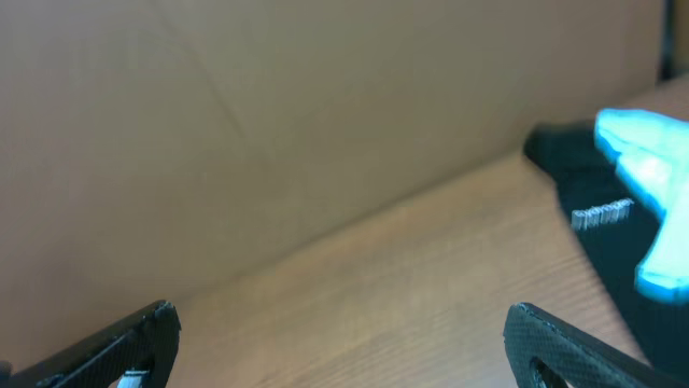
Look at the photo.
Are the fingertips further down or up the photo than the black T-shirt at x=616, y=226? down
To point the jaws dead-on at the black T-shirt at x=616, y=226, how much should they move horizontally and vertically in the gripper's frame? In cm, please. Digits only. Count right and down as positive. [31.0, 12.7]
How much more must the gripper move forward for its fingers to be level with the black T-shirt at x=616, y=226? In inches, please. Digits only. 10.7
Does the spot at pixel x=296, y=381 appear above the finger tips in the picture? no
